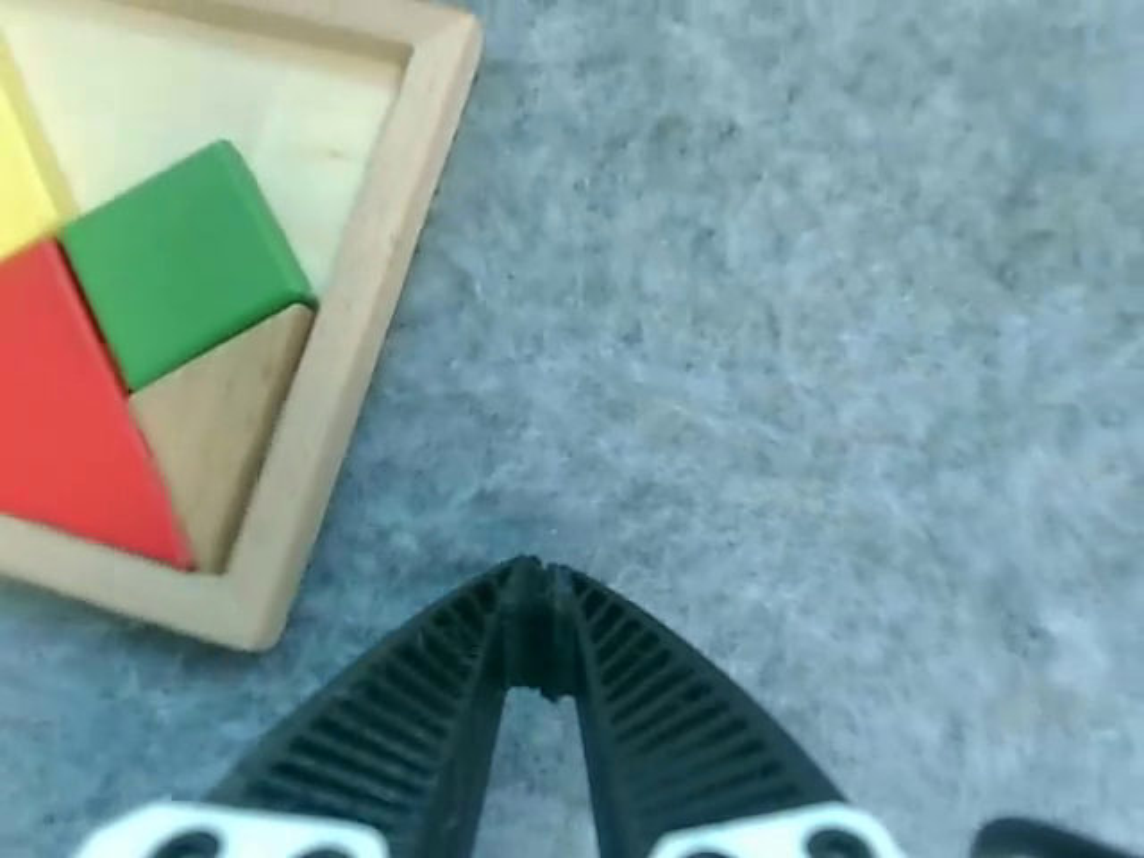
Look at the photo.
Q1. To get the red triangle centred in the shot as soon as possible, should the camera turn right or left?
A1. left

Q2. If a spotlight crossed the photo starting at the right edge, would it light the green square before or after lighting the centre?
A2. after

